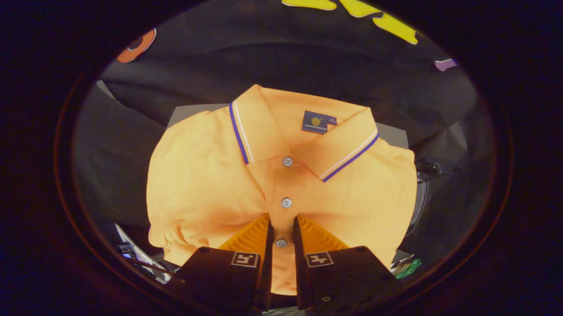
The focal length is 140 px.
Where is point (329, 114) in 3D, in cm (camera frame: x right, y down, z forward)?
(4.6, -5.6, 13.9)

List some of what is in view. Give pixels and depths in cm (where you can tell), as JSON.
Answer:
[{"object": "grey board", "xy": [393, 136], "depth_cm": 13.8}, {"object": "folded orange polo shirt", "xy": [206, 188]}]

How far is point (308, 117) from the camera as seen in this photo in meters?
0.137

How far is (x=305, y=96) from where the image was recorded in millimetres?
136

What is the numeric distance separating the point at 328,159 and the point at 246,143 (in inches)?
3.21

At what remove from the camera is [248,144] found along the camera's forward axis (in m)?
0.131

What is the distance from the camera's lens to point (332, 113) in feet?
0.455

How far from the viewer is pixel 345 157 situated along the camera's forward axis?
13.2cm

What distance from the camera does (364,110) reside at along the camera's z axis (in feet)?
0.439

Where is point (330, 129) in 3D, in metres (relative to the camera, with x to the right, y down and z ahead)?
(0.046, -0.037, 0.138)

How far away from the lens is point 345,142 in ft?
0.443

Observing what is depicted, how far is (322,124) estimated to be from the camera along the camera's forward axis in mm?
136
